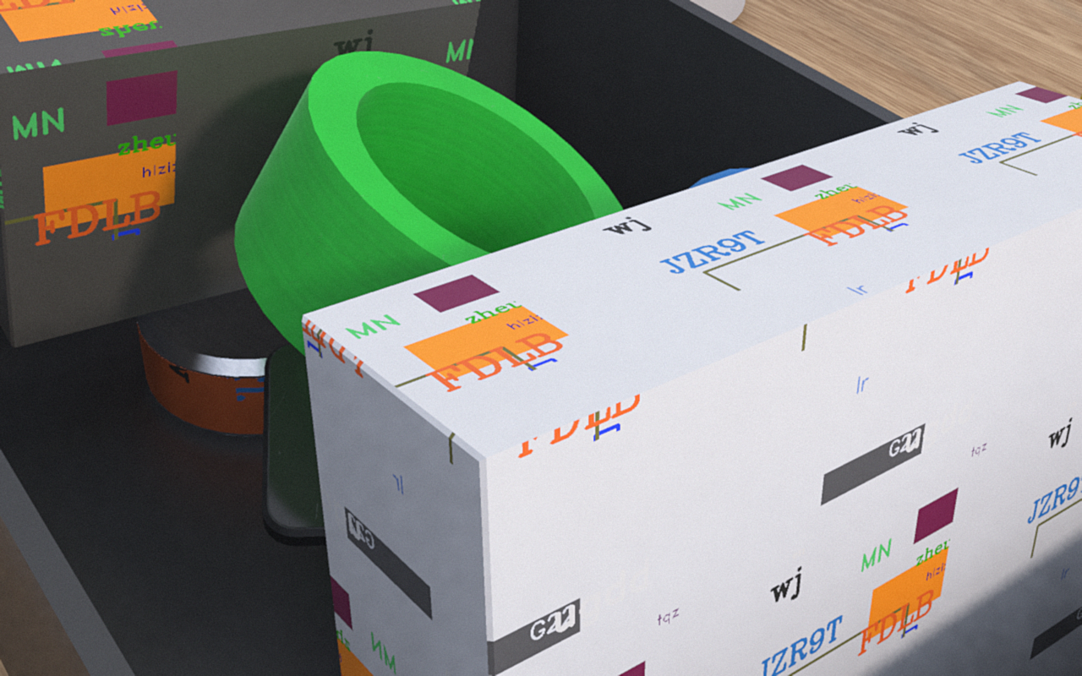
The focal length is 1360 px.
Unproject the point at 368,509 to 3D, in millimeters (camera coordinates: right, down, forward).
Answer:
(-32, 32, 252)

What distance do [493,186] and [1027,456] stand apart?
0.589 ft

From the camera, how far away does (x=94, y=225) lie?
1.338ft

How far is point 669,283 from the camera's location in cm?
26.0

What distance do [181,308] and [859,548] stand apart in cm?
28.1

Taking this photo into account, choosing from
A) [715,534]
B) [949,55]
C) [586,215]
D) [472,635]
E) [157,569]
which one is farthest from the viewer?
[949,55]

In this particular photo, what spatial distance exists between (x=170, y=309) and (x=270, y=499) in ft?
0.43

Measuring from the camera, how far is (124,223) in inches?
16.30

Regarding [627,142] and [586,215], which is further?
[627,142]

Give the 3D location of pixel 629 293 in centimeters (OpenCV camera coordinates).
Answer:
(1.7, -0.8, 25.6)

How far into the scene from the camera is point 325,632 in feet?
1.36

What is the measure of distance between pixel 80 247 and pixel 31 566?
15.7 cm

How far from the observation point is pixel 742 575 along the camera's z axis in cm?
26.4

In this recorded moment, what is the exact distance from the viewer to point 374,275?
33.9 centimetres

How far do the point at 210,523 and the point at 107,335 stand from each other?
0.374 ft

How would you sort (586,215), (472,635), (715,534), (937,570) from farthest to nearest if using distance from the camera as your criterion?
(586,215), (937,570), (715,534), (472,635)

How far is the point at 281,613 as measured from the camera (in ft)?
1.38

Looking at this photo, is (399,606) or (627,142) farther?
(627,142)

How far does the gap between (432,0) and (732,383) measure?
0.771 feet

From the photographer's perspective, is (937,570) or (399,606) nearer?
(399,606)

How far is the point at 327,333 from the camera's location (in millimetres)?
244

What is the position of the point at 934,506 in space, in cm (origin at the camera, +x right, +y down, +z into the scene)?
(8.6, 3.7, 29.9)

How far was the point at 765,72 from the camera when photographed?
0.48 m
